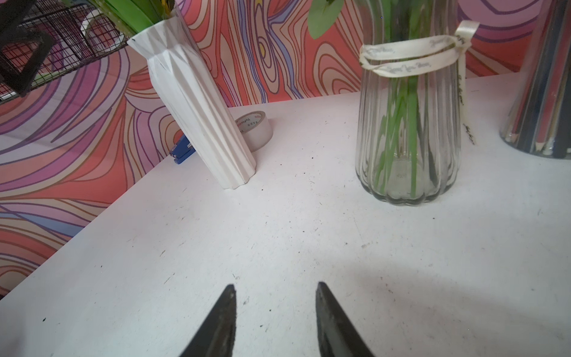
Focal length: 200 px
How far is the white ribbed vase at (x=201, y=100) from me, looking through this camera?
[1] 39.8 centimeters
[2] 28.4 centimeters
2
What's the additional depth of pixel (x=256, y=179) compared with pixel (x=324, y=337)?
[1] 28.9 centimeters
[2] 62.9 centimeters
1
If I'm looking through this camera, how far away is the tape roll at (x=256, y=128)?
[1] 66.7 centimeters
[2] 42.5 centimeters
2
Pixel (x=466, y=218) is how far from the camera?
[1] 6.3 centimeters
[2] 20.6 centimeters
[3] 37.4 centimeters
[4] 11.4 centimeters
2
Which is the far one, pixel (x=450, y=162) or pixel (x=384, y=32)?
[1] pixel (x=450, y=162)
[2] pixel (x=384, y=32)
1
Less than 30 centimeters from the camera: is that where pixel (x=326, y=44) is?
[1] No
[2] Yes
1
